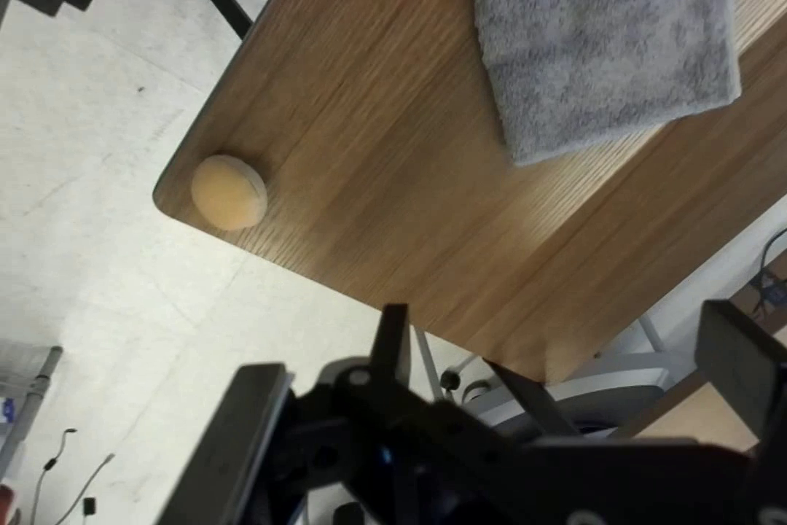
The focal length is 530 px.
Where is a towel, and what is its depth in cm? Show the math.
Position in the image: (611, 65)
Endpoints: (490, 83), (737, 61)
Size in pixels = √((737 - 490)² + (83 - 61)²) = 248 px
Actual size ≈ 16.3 cm
Distance = focal length · actual size / size in pixels = 530 · 16.3 / 248 = 34.8 cm
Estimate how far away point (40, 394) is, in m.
1.20
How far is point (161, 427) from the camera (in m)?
1.52
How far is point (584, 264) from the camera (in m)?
0.50
